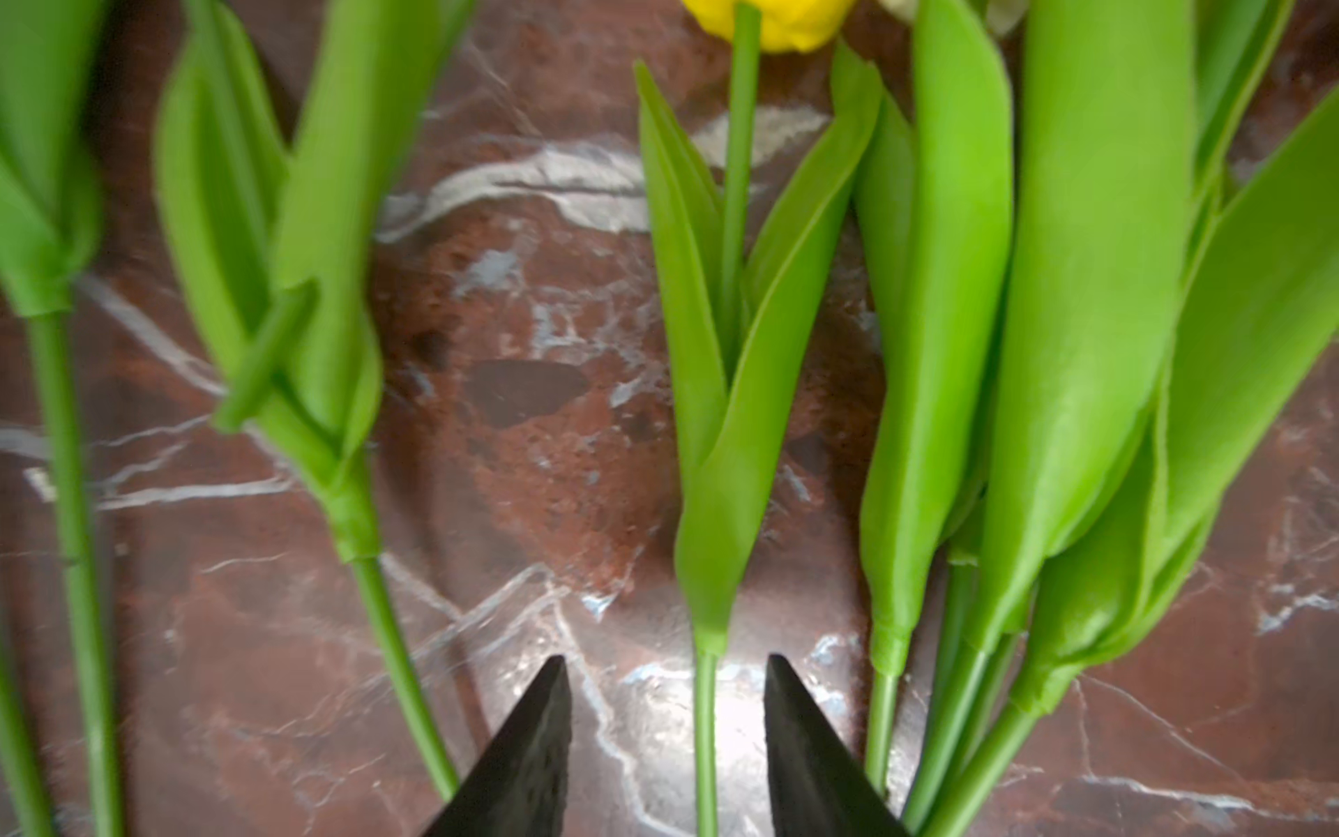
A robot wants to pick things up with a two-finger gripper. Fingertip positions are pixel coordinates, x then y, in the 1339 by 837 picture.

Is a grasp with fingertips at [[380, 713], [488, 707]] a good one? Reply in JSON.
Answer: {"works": true}

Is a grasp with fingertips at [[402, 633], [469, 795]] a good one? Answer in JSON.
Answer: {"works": false, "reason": "slips"}

